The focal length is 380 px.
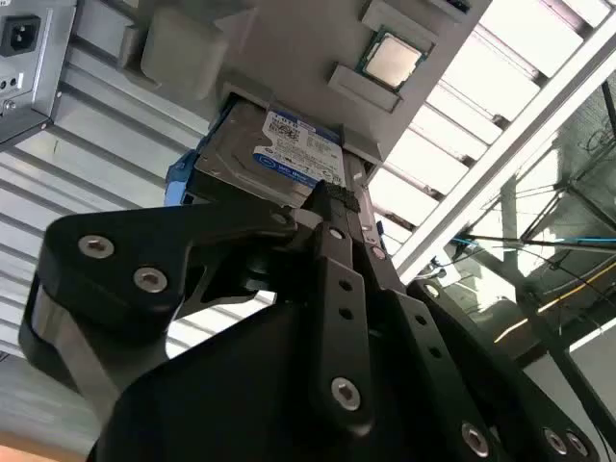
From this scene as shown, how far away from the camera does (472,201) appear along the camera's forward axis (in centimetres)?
35.1

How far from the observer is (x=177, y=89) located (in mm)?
162

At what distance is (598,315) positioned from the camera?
1479 millimetres

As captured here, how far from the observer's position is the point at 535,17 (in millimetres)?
270

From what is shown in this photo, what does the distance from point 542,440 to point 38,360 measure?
0.348 ft

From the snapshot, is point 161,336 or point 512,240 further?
point 512,240

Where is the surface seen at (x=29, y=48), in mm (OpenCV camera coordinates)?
(-191, -125, 260)

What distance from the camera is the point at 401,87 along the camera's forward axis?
0.287 meters

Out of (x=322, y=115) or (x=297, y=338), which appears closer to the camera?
(x=297, y=338)

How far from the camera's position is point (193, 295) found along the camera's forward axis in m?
0.094

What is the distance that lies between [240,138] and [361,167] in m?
0.097

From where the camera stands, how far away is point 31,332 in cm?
7.9

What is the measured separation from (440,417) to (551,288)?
5.453ft

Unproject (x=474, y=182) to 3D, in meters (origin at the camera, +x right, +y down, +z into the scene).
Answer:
(0.151, -0.042, 0.340)

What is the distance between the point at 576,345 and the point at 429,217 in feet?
5.373

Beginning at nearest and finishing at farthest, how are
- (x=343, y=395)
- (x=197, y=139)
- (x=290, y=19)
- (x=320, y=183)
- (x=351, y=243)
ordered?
(x=343, y=395) < (x=351, y=243) < (x=320, y=183) < (x=290, y=19) < (x=197, y=139)

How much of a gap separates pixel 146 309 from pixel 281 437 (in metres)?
0.031

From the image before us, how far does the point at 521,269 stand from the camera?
1403mm

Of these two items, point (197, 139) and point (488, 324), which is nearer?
point (197, 139)

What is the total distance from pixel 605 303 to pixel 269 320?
181.5 cm

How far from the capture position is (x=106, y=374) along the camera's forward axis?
6.3cm

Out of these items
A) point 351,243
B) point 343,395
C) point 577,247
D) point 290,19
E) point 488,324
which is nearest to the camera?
point 343,395

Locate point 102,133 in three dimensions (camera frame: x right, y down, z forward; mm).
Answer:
(-175, -82, 325)
